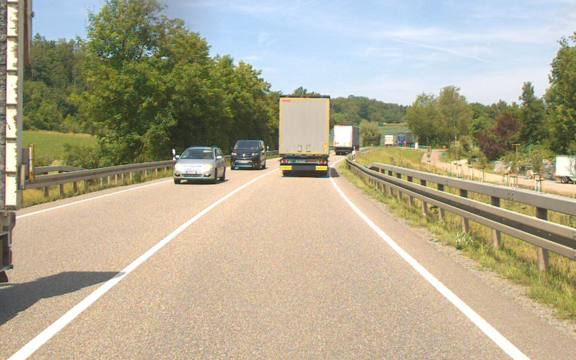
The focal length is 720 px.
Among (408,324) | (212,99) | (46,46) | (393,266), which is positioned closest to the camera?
(408,324)

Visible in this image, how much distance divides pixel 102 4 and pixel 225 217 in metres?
42.2

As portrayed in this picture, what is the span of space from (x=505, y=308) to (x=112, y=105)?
48.5 m

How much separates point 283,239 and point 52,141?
540 cm

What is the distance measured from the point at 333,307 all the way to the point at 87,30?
4918 centimetres

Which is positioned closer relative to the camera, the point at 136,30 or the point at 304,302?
the point at 304,302

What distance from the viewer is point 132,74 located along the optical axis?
5133 cm

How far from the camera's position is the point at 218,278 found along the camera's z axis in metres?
8.58

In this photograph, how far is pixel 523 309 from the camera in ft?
23.2

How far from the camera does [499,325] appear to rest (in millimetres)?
6458

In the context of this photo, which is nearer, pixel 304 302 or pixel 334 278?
pixel 304 302

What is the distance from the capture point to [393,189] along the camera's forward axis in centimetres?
2303

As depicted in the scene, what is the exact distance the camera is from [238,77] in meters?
71.2

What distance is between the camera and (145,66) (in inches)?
1994

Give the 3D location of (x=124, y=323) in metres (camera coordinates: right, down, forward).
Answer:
(-1.43, 1.19, 6.39)

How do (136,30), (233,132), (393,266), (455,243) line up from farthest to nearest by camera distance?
(233,132), (136,30), (455,243), (393,266)

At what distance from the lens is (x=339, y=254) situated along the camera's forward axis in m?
10.6

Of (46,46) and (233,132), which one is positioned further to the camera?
(233,132)

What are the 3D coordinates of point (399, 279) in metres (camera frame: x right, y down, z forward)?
(1.34, 1.13, 8.69)

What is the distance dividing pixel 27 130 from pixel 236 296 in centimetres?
273

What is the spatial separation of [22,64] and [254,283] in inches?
132

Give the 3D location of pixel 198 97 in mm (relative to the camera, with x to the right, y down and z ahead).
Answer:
(-7011, -6125, 56068)

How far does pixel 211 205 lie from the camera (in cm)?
1930
